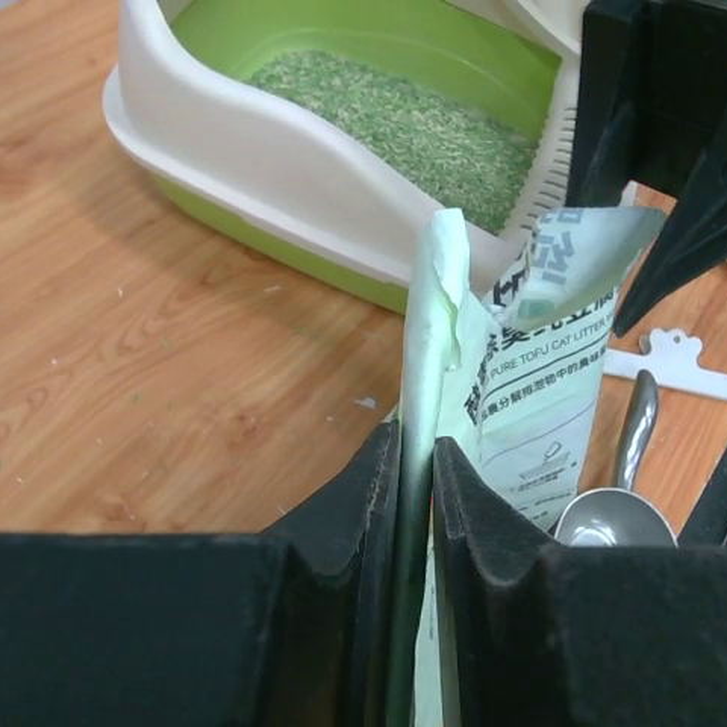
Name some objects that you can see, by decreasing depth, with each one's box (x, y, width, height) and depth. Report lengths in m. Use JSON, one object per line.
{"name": "metal spoon", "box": [554, 370, 123, 177], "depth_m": 0.384}
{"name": "green and white litter box", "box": [103, 0, 482, 312], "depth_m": 0.323}

